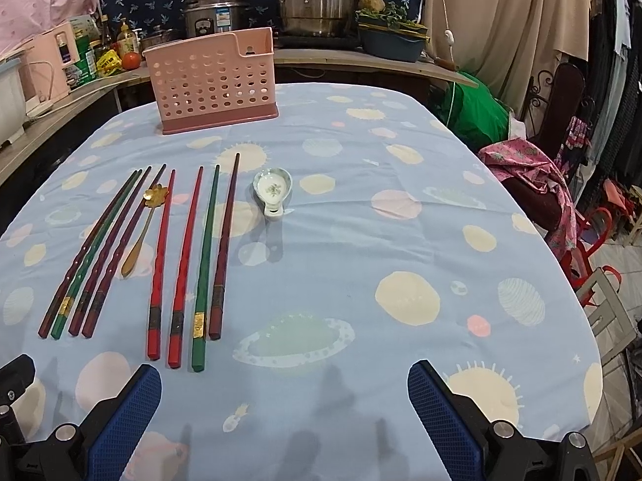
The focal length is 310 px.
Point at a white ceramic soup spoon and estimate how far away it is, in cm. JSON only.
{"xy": [272, 191], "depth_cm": 28.5}
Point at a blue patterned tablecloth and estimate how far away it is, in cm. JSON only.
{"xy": [382, 296], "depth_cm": 20.5}
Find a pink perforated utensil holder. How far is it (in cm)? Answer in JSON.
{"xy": [214, 82], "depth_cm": 36.0}
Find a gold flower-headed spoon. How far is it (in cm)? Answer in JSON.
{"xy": [155, 195], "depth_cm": 28.7}
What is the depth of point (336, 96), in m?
0.491
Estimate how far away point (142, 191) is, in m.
0.308
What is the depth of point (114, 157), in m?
0.381
